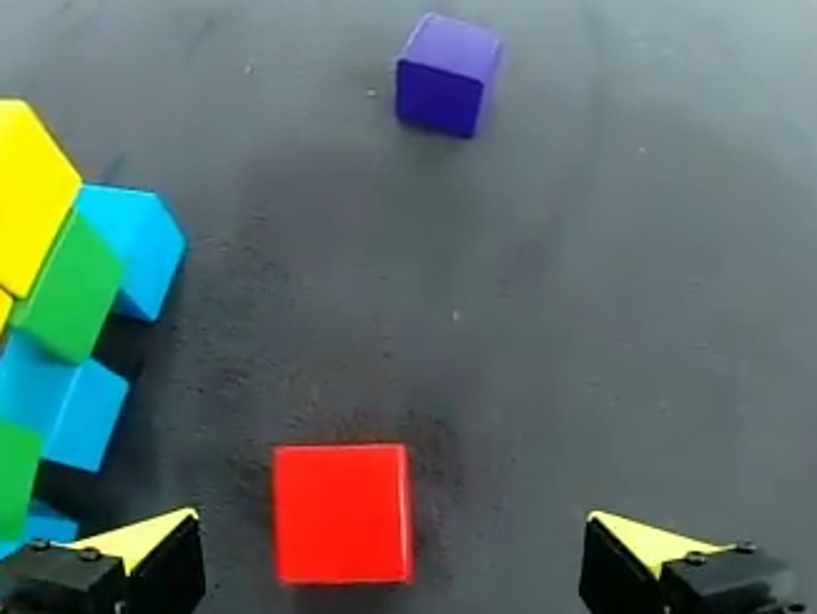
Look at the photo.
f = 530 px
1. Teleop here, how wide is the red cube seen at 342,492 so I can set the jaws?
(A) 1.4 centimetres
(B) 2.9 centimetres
B
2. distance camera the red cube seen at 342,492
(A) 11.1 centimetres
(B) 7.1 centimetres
A
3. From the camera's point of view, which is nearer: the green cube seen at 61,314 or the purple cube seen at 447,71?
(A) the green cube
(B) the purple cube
A
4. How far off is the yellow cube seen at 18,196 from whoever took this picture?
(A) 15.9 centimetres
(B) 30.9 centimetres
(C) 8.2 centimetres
C
